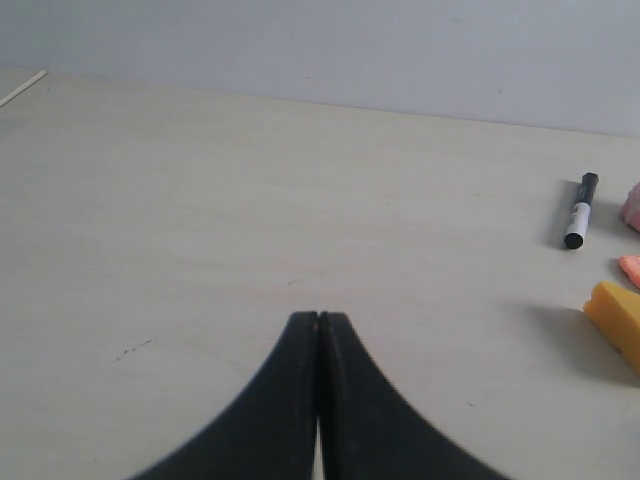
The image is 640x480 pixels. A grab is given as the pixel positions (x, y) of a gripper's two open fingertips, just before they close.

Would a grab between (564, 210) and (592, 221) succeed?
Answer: Yes

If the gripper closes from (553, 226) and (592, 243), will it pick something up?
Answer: No

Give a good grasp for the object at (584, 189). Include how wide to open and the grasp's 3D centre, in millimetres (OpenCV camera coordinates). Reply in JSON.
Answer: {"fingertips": [[560, 204], [598, 217]], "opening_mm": 36, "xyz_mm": [262, -7, 498]}

